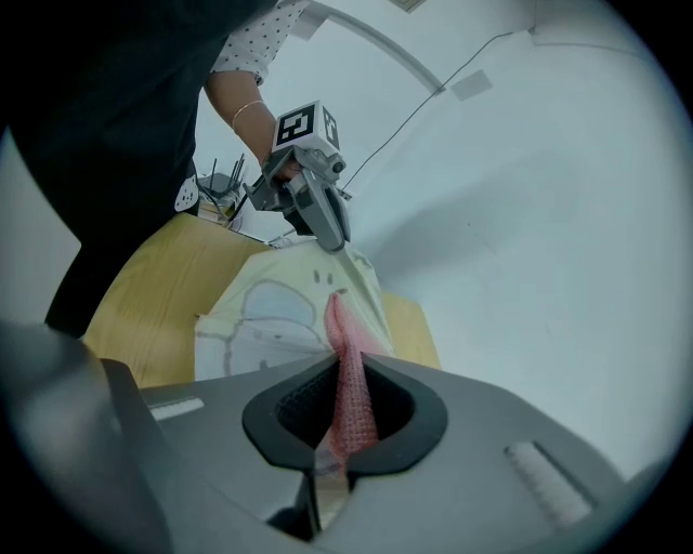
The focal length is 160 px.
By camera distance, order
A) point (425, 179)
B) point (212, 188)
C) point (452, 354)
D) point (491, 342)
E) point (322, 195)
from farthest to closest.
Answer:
1. point (212, 188)
2. point (425, 179)
3. point (452, 354)
4. point (491, 342)
5. point (322, 195)

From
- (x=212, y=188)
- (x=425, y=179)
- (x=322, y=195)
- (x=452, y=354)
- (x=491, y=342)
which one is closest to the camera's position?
(x=322, y=195)

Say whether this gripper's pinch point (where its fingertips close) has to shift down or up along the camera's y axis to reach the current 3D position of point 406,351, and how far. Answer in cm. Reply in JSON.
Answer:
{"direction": "down", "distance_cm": 11.5}

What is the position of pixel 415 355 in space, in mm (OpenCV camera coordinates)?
(150, 183, 326)

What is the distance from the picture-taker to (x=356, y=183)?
0.91 meters

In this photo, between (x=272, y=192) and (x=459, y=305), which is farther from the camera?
(x=459, y=305)

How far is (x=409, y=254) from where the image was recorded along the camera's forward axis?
56.1cm

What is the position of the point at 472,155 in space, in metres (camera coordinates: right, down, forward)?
(0.438, -0.415, 0.414)

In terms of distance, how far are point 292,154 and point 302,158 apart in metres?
0.01

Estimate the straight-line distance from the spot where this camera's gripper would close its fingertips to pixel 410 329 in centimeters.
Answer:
32.2

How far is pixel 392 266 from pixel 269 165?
536 mm

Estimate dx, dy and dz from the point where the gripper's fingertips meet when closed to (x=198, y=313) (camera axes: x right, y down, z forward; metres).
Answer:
(-0.166, -0.007, 0.041)

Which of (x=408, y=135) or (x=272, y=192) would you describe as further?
(x=408, y=135)

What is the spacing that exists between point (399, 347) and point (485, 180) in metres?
0.54

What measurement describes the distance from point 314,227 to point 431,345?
400mm

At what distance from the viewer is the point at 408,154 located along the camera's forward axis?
2.379 ft

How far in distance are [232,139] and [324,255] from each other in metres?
1.04

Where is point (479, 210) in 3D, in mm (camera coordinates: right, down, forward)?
(374, -180, 375)

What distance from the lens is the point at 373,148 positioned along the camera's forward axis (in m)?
0.76

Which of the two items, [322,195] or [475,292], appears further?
[475,292]

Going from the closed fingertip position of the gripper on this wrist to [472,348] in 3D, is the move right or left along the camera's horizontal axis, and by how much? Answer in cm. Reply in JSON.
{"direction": "right", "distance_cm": 28.9}

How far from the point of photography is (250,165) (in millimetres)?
768

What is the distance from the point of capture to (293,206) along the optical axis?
0.23m

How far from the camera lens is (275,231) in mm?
1112

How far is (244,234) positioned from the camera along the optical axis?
43.26 inches

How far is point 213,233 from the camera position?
0.21 metres

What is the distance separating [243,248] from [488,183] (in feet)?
2.09
